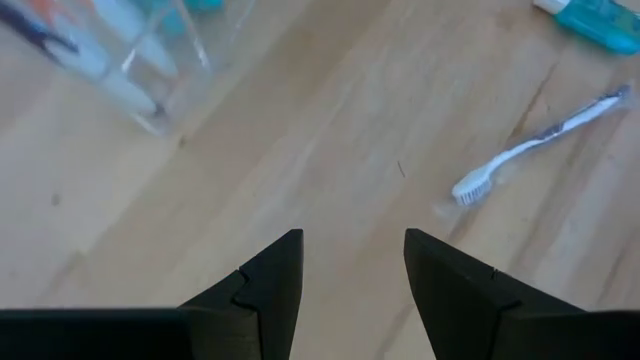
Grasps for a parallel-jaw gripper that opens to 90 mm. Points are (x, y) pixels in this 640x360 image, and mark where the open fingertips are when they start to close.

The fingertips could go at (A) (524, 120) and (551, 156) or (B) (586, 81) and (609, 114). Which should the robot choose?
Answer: A

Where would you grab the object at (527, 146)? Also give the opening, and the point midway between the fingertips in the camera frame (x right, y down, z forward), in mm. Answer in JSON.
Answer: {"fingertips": [[524, 122], [548, 157]], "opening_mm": 33, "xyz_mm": [165, -34, 248]}

